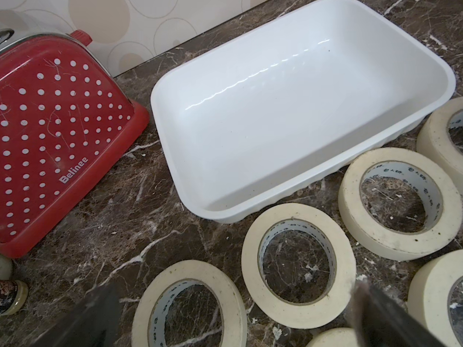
- How much approach distance remains between the fingertips and the red white-dotted toaster at (9,144)?
- 19.4 cm
- Tell the distance of the fingers tips to the shallow white plastic box at (301,95).
- 35.3 cm
- Identify whether the red white-dotted toaster at (9,144) is left or right of the gripper in the image.
- Left
